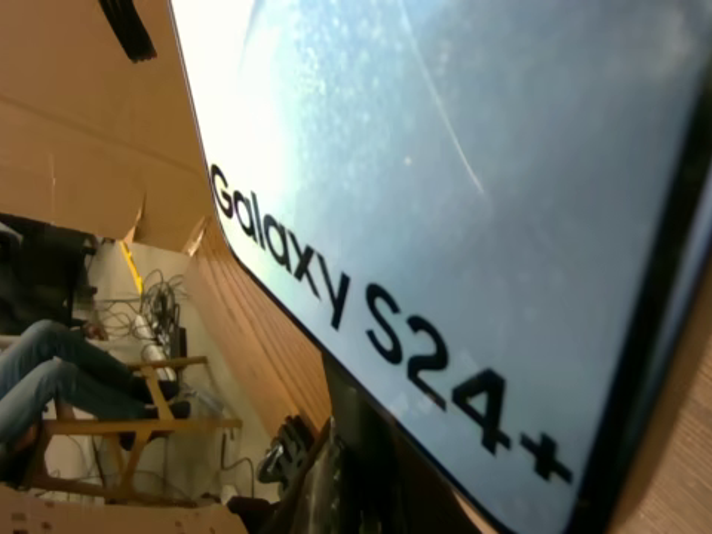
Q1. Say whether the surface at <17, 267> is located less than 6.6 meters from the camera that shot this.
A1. Yes.

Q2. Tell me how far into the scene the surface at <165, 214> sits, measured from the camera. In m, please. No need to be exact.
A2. 0.8

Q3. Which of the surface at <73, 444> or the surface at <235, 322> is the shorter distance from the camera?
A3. surface at <235, 322>

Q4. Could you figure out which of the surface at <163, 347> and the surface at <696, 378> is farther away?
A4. surface at <163, 347>

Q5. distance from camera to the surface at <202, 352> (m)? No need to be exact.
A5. 2.4

